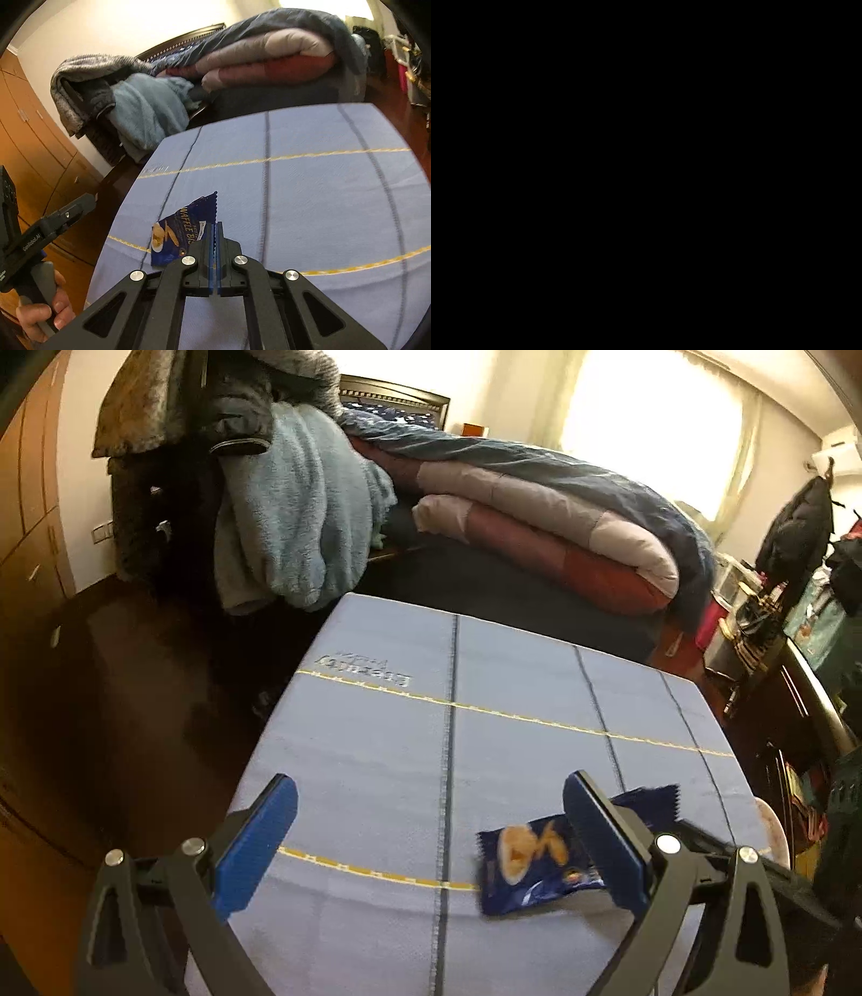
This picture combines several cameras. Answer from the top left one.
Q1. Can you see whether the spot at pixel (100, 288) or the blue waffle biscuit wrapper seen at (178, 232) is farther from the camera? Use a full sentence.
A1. Of the spot at pixel (100, 288) and the blue waffle biscuit wrapper seen at (178, 232), the more distant from the viewpoint is the spot at pixel (100, 288).

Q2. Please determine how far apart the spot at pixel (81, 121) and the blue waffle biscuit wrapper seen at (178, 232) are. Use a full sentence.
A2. The straight-line distance between the spot at pixel (81, 121) and the blue waffle biscuit wrapper seen at (178, 232) is 24.0 in.

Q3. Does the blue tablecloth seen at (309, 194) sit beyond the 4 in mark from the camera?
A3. Yes

